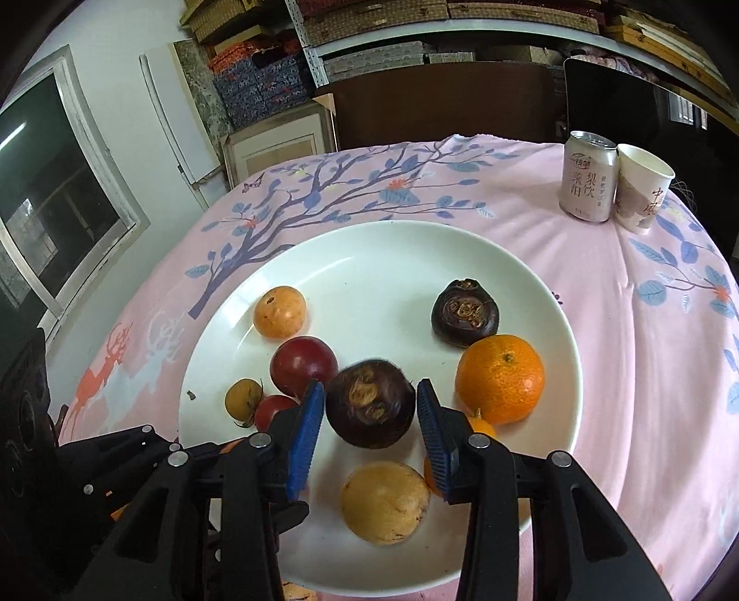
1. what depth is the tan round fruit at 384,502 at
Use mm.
97
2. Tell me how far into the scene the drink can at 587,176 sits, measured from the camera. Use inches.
7.7
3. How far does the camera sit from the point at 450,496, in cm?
6.6
